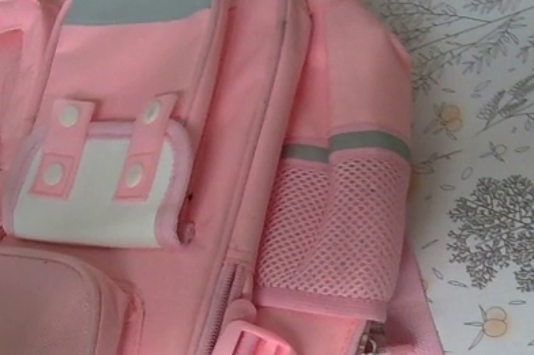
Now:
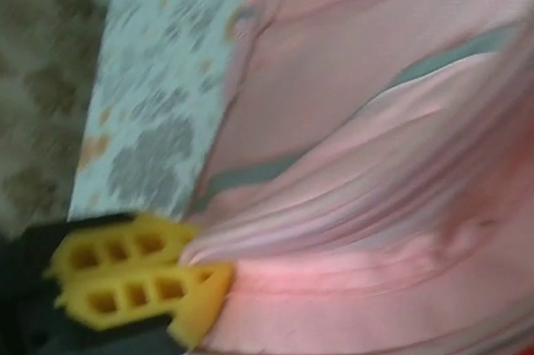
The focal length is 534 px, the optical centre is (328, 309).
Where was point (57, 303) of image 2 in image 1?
out of view
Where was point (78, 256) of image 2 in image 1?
out of view
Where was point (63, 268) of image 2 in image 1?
out of view
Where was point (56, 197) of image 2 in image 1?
out of view
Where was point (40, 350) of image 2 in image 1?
out of view
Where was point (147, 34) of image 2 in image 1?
out of view
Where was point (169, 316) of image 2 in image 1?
out of view
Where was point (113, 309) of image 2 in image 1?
out of view
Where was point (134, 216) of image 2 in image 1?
out of view
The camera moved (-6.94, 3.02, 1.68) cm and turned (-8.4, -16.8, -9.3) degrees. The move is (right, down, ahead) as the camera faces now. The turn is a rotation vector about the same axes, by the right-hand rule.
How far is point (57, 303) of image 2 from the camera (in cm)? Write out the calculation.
Same point in image 1: out of view, so can't triangulate
Estimated depth: about 18.0 cm
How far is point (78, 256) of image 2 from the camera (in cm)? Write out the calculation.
Same point in image 1: out of view, so can't triangulate
Estimated depth: about 19.0 cm
